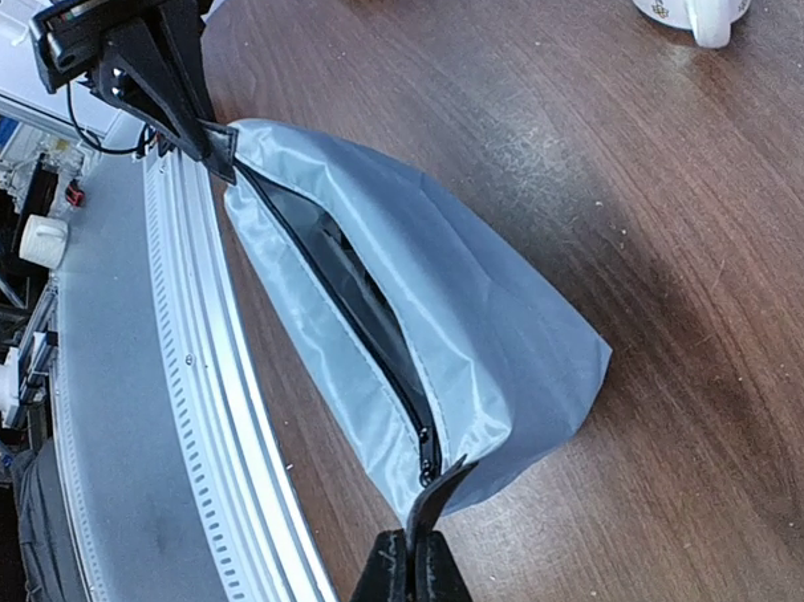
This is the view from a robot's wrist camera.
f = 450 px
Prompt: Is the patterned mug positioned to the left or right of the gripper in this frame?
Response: Right.

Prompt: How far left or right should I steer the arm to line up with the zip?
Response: 0.002 metres right.

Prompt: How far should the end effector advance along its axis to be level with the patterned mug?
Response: 0.131 metres.

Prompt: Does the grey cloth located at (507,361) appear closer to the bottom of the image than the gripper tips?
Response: No.

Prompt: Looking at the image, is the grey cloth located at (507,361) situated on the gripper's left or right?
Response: Right.

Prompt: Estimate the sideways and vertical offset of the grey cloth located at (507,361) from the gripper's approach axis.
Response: 0.028 metres right; 0.023 metres up.

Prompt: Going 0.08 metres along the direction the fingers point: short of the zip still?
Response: No.

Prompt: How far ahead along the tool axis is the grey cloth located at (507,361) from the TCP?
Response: 0.045 metres.

